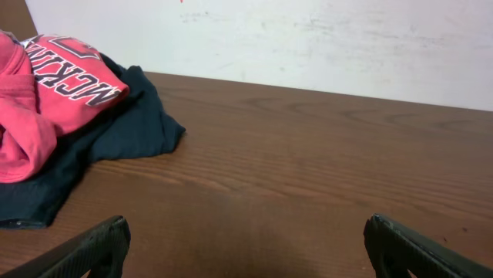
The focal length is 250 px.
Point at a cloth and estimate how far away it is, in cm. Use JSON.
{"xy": [115, 137], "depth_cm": 34.2}
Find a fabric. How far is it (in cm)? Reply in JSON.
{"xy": [28, 137], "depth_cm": 25.0}
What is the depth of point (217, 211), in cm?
29.3
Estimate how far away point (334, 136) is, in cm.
44.7
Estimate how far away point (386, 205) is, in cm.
32.2
